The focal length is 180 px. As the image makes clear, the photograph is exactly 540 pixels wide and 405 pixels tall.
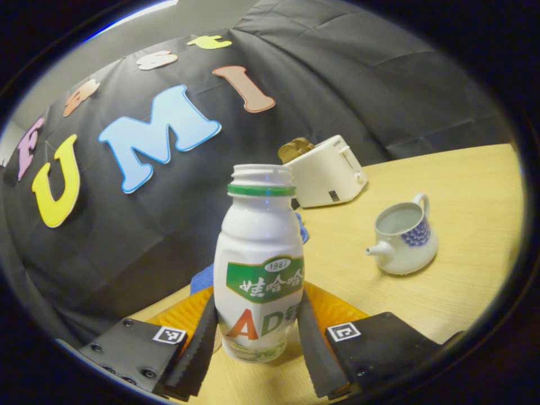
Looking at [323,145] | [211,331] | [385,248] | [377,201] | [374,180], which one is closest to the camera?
[211,331]

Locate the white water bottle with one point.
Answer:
[260, 264]

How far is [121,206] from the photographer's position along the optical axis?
44.6 cm

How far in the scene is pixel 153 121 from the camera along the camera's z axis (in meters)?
0.464

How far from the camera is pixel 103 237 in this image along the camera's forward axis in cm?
42.1

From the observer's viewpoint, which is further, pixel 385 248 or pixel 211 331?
pixel 385 248

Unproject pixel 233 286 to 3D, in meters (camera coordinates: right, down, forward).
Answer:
(-0.018, 0.050, 0.086)

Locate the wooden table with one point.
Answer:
[471, 185]

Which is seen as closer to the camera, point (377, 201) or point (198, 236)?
point (377, 201)

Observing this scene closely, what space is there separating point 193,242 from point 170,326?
52.0 centimetres

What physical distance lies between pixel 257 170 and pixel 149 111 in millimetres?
649

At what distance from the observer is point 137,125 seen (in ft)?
1.447

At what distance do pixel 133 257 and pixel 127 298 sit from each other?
0.802 feet

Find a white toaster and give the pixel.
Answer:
(323, 169)

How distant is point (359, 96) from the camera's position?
0.573 m

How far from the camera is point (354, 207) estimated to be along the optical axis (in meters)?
0.419

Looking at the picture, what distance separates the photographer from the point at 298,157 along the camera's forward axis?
530 mm

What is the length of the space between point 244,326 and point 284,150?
0.547m

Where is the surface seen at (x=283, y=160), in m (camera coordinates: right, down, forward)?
(0.045, -0.160, 0.593)

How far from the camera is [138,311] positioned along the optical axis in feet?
1.523
